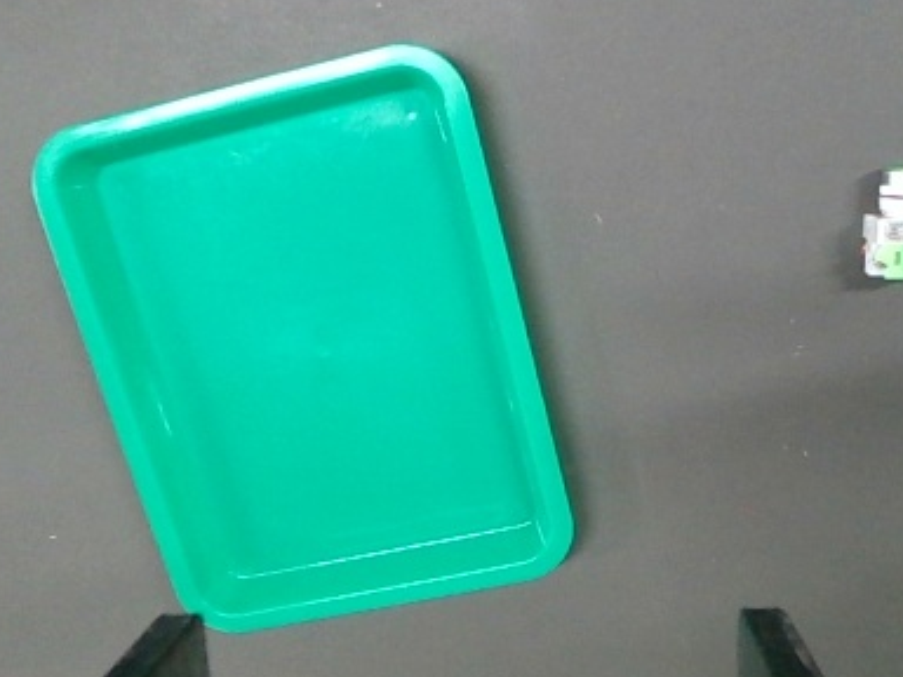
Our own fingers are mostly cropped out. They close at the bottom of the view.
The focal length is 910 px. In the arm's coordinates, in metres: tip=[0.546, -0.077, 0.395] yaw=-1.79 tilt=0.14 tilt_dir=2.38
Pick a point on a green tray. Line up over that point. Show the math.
Green tray: pixel (278, 247)
Going straight down, the gripper lands at: (564, 293)
Offset right in the picture ≈ -0.174 m
Offset up in the picture ≈ 0.030 m
Picture right, in the arm's axes = (cos(yaw), sin(yaw)) = (cos(-1.79), sin(-1.79)) = (-0.217, -0.976)
Picture up, in the arm's axes = (-sin(yaw), cos(yaw)) = (0.976, -0.217)
Move = offset right * picture right + offset up * picture up = -0.174 * (-0.217, -0.976) + 0.030 * (0.976, -0.217) = (0.067, 0.163) m
Target = tip + move = (0.546, -0.077) + (0.067, 0.163) = (0.613, 0.086) m
Distance to move = sqrt(0.067^2 + 0.163^2) = 0.176 m
Already lined up (within 0.02 m)? 0.176 >= 0.02, so no
